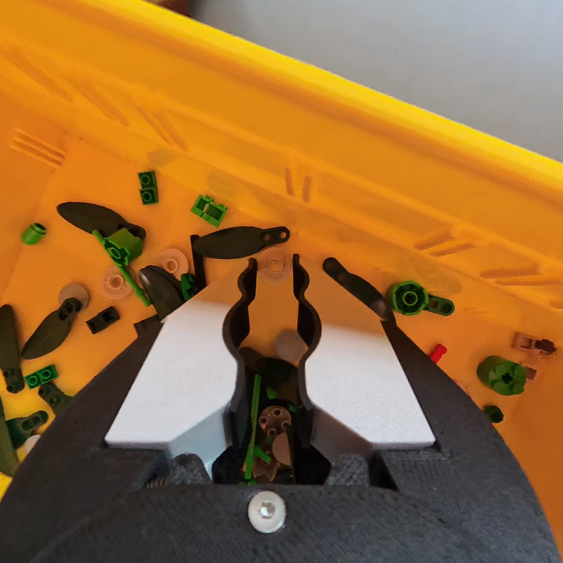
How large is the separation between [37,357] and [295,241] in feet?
0.49

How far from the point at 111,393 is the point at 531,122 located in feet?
0.67

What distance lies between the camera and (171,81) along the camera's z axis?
76 millimetres

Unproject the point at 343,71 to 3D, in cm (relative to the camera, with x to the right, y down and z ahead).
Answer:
(3.0, -10.3, 16.0)

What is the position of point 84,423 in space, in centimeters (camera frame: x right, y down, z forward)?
(-4.2, 3.0, 6.6)

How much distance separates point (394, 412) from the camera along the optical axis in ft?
0.23

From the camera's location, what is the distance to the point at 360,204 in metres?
0.10

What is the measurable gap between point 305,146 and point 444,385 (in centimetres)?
6.6

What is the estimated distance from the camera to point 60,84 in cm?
10.5

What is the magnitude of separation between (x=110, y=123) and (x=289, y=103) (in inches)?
3.48

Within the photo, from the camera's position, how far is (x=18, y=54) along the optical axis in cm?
9.6

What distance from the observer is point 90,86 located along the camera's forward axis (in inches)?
3.82

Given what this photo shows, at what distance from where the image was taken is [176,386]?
0.244ft

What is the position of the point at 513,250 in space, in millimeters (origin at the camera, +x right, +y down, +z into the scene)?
(58, -8, 82)

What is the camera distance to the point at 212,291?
0.11 meters

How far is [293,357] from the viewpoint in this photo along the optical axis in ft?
0.52

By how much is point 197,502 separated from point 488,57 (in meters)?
0.21

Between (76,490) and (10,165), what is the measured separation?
0.516 feet
